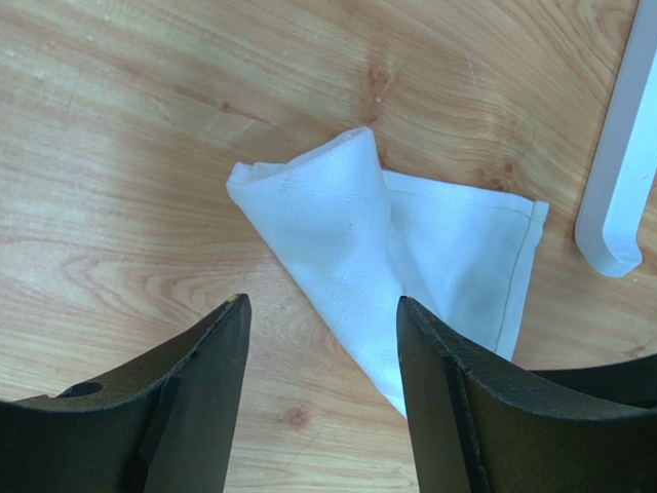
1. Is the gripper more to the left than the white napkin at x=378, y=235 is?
Yes
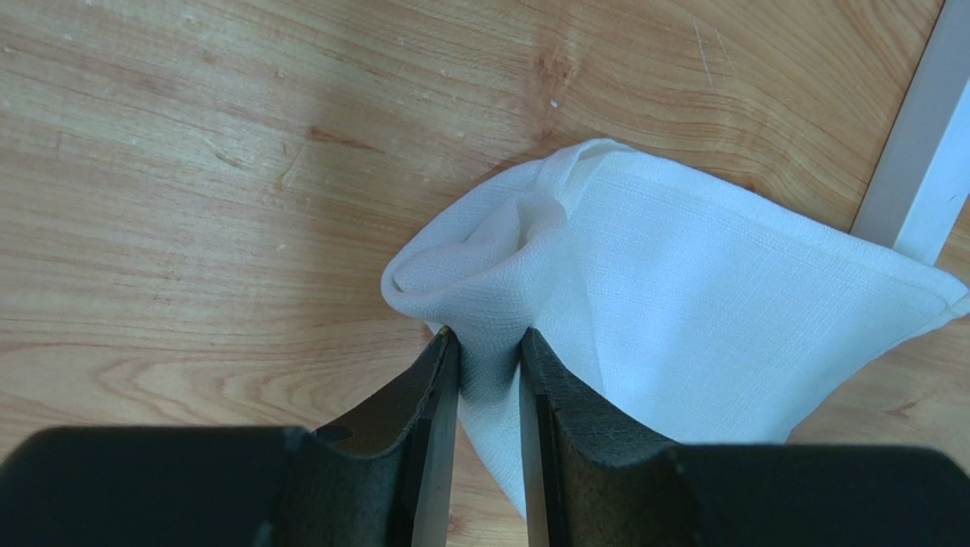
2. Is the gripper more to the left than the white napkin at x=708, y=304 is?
Yes
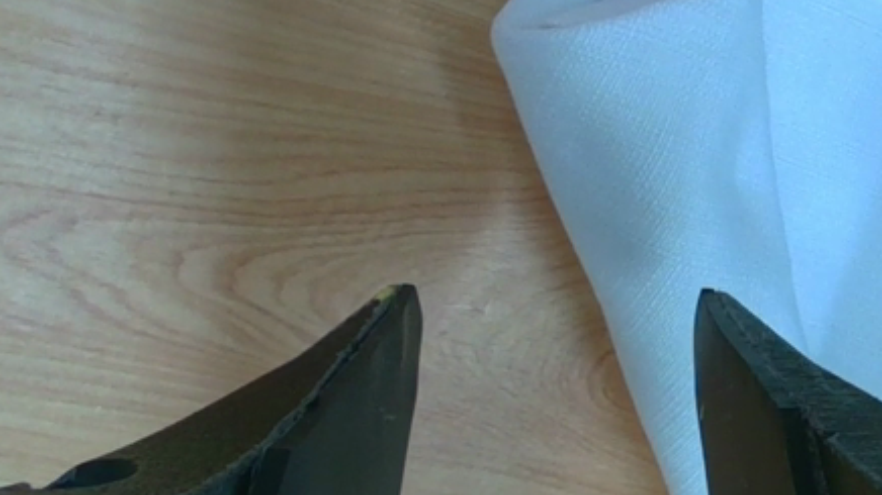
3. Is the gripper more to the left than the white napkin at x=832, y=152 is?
Yes
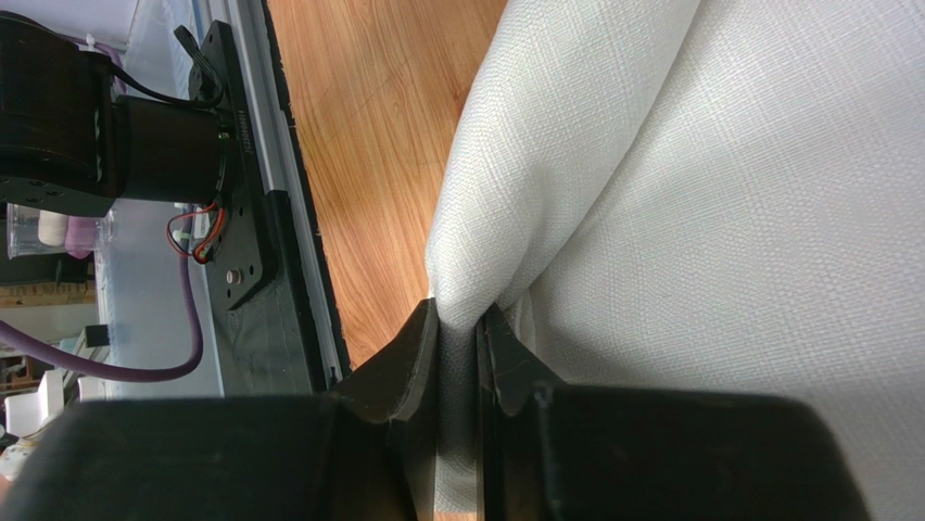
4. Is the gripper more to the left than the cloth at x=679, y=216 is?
Yes
